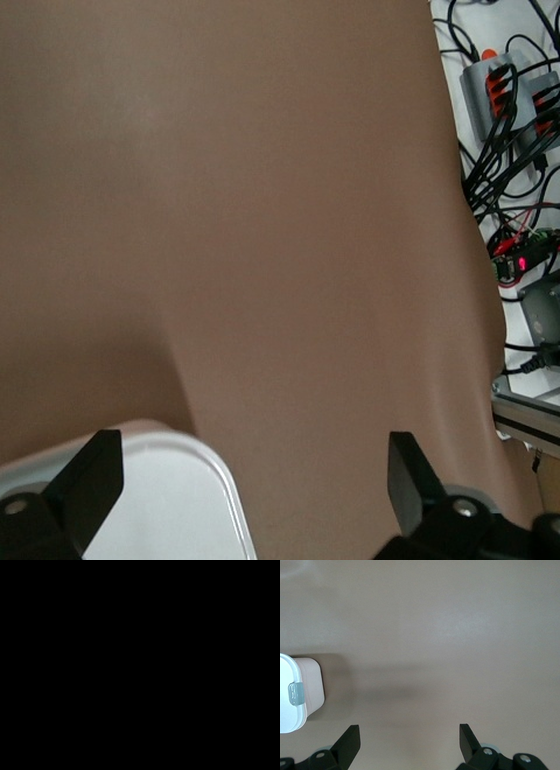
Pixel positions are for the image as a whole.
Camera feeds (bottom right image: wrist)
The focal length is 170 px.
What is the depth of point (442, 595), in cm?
56.7
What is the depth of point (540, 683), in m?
0.58
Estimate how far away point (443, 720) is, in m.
0.62
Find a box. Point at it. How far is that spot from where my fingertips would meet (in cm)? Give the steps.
Where the fingertips would meet: pixel (410, 727), depth ≈ 16.4 cm
Box: pixel (295, 694), depth ≈ 48.2 cm
Forward = object depth - fingertip depth = 48.2 - 16.4 = 31.8 cm
Right of the fingertips ≈ -35.2 cm
Down from the fingertips ≈ 2.2 cm
Total distance = sqrt(forward^2 + right^2 + down^2) = sqrt(31.8^2 + (-35.2)^2 + 2.2^2) = 47.5 cm
